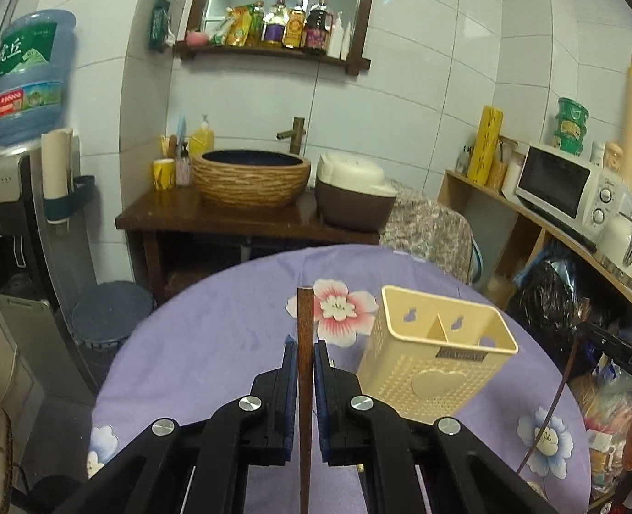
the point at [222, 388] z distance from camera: 11.5in
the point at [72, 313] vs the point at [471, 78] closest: The point at [72, 313]
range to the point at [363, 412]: 2.6in
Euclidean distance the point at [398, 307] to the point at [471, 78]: 53.8in
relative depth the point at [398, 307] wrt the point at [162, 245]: -20.2in
